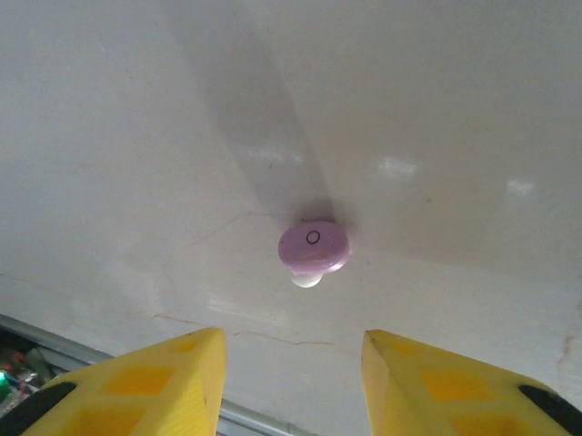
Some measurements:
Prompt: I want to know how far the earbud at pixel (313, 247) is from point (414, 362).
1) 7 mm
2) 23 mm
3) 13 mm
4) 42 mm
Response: 4)

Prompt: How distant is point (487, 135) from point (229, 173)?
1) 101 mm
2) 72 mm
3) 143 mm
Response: 2)

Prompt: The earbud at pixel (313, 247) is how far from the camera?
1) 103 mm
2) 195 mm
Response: 1)

